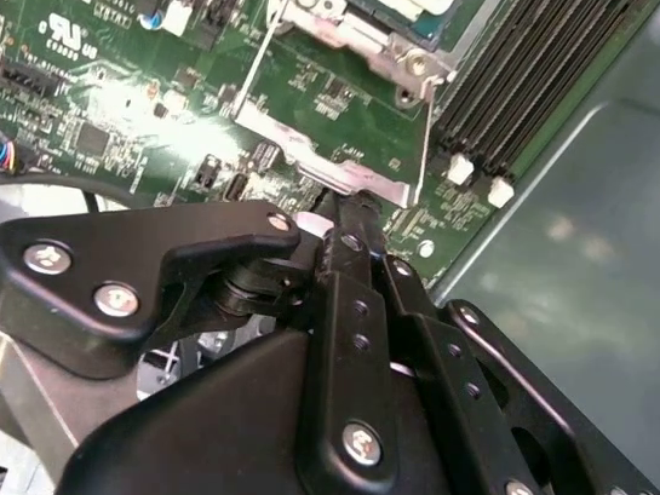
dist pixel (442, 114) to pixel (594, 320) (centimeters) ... 9.3
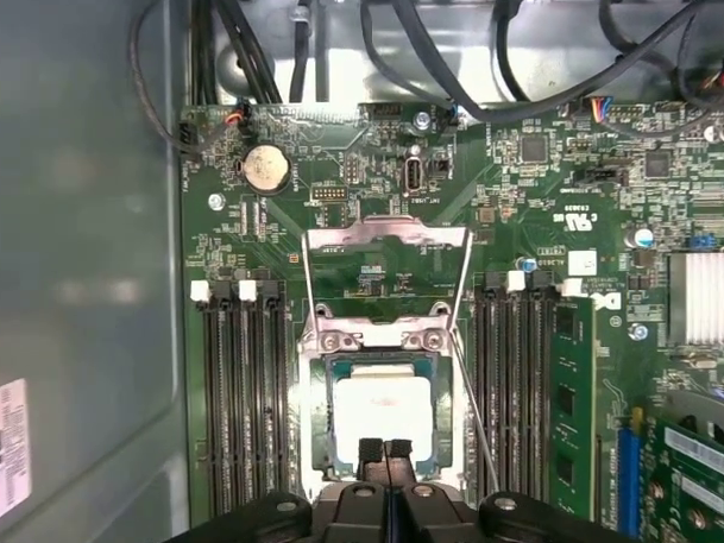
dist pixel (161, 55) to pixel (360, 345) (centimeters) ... 15.3
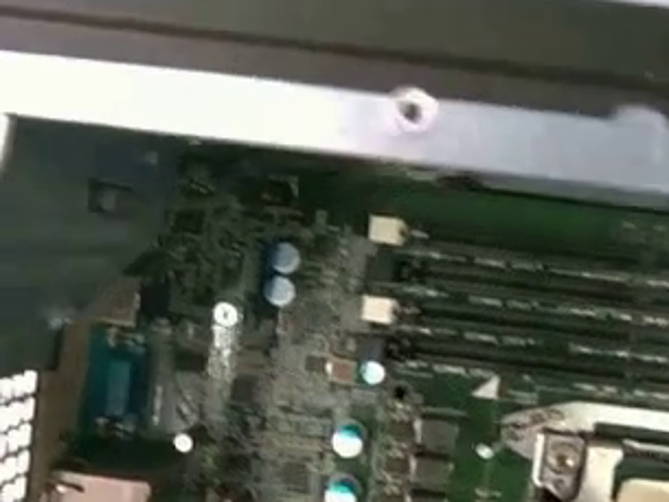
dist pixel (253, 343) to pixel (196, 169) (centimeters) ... 5.0
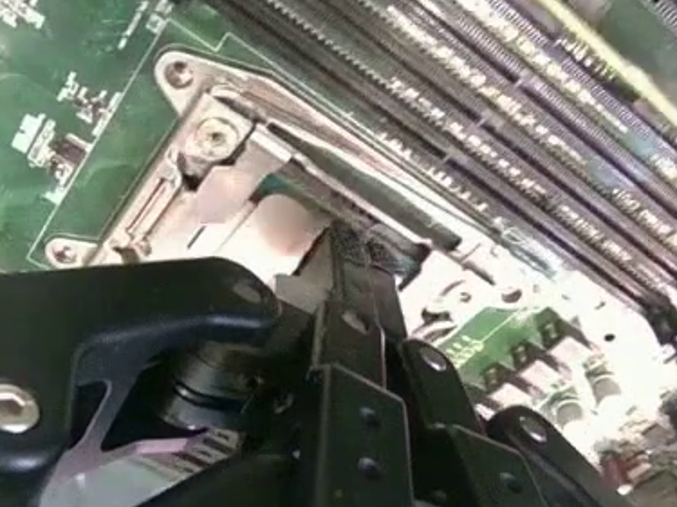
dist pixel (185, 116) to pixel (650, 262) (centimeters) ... 11.1
